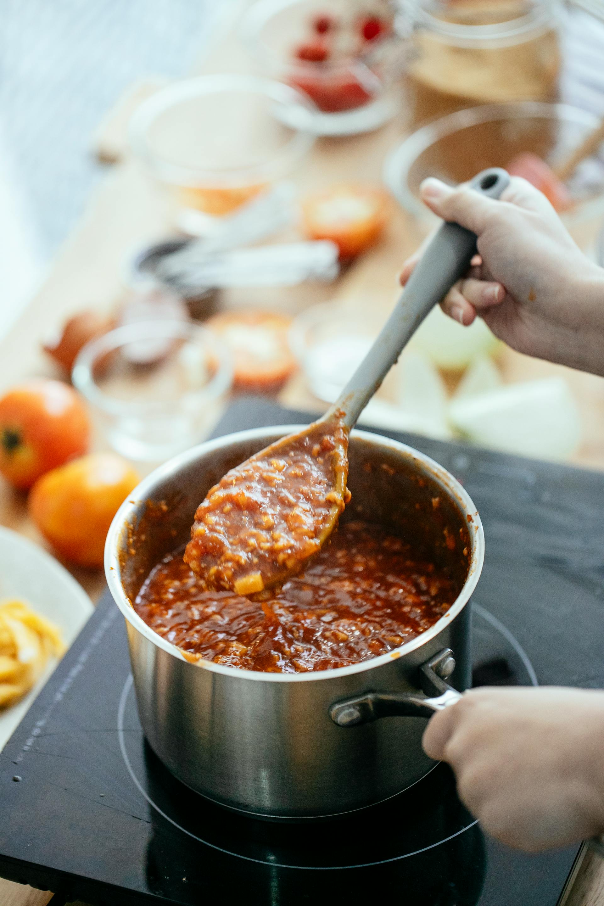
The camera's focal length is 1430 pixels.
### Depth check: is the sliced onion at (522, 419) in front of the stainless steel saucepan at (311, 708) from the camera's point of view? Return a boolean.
False

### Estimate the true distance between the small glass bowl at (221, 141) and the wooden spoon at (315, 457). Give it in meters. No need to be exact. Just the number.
0.49

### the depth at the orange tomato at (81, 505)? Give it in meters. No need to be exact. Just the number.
0.79

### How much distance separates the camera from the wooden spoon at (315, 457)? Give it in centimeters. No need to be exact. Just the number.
65

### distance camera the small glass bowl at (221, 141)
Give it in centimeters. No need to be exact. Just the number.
107

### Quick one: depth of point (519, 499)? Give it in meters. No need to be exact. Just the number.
0.75

